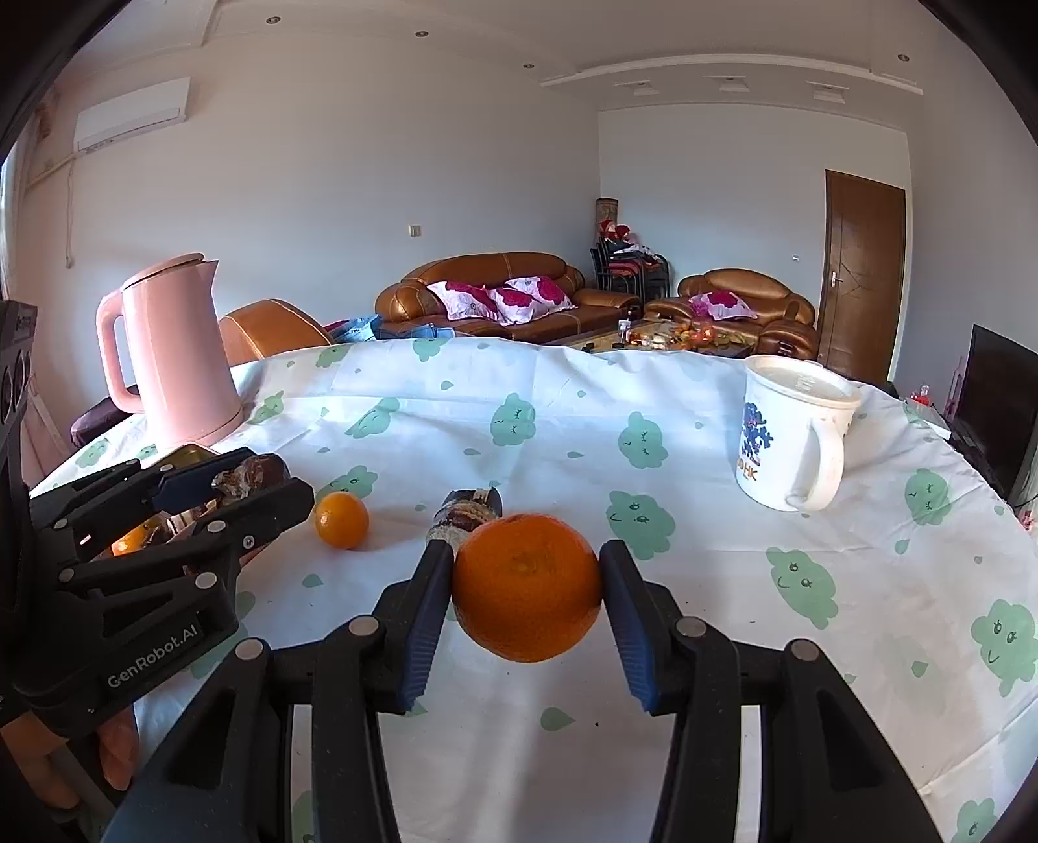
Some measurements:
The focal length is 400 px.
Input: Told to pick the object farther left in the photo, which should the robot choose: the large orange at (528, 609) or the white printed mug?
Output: the large orange
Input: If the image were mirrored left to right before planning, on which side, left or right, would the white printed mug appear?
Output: left
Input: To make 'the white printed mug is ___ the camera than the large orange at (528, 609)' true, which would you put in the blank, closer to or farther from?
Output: farther from
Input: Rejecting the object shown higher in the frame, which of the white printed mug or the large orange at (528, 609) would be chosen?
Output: the large orange
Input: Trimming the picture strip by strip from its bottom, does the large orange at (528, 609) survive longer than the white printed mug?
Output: no
